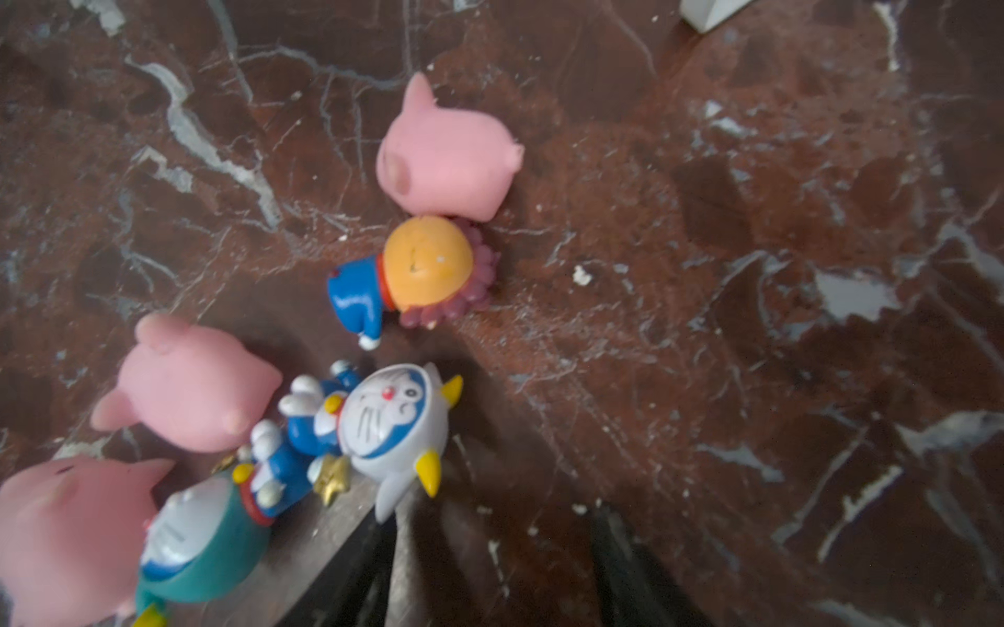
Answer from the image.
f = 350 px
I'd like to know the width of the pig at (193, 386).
4 centimeters

